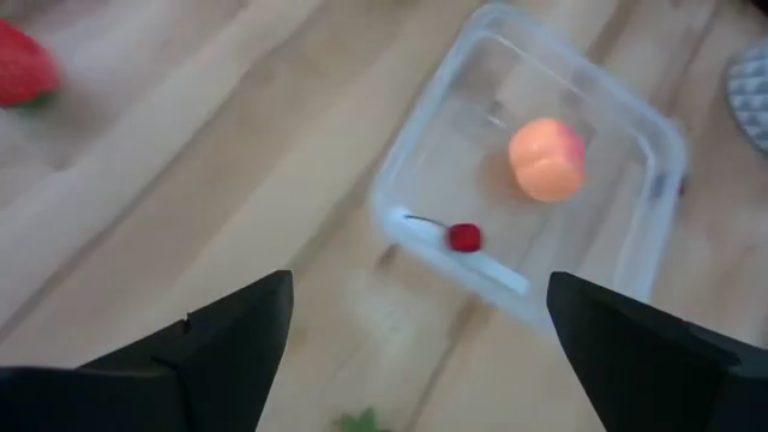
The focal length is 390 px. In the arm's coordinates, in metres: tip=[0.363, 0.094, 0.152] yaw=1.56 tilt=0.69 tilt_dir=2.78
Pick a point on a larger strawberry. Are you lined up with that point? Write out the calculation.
Larger strawberry: pixel (28, 65)
Where the gripper would land if it went straight down: (340, 315)
Offset right in the picture ≈ -0.173 m
Offset up in the picture ≈ 0.122 m
Picture right, in the arm's axes = (cos(yaw), sin(yaw)) = (cos(1.56), sin(1.56)) = (0.011, 1.000)
Picture up, in the arm's axes = (-sin(yaw), cos(yaw)) = (-1.000, 0.011)
Move = offset right × picture right + offset up × picture up = -0.173 × (0.011, 1.000) + 0.122 × (-1.000, 0.011) = (-0.124, -0.172) m
Goal = tip + move = (0.363, 0.094) + (-0.124, -0.172) = (0.239, -0.078) m
Length of the move = √((-0.124)² + (-0.172)²) = 0.212 m
Lined up (within 0.02 m)? 0.212 ≥ 0.02, so no
